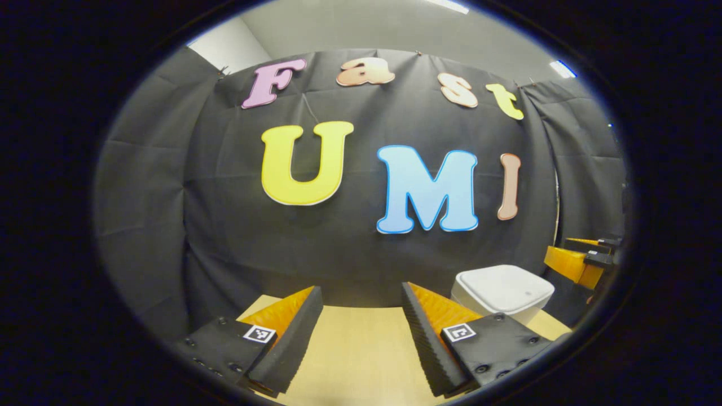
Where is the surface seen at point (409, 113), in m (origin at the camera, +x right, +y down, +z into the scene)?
(0.164, -0.364, 0.516)

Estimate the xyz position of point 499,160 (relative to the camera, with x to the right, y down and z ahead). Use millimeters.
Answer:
(519, -202, 506)

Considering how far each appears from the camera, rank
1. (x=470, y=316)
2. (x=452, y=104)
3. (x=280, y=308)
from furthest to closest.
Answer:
(x=452, y=104) > (x=280, y=308) > (x=470, y=316)

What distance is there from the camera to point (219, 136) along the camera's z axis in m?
0.565

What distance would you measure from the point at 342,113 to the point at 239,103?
0.534 metres

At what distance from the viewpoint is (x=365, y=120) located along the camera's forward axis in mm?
528

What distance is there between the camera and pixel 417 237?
1.786 feet

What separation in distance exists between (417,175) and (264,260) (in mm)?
633

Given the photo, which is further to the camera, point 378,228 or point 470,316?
point 378,228

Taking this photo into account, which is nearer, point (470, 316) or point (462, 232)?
point (470, 316)

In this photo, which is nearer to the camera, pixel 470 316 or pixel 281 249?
pixel 470 316

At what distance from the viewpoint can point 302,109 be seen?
0.545 m

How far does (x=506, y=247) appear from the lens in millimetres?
511

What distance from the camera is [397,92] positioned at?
51.8 centimetres

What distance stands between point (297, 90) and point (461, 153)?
675 millimetres

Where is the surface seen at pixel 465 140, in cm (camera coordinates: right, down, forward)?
(36.6, -26.7, 51.5)

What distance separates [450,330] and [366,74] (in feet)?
2.658

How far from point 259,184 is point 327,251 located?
1.197ft

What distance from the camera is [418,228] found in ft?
1.780

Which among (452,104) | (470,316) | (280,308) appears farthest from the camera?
(452,104)

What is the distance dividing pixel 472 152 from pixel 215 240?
3.576 ft

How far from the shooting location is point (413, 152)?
521mm

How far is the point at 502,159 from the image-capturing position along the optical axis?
48.4 centimetres
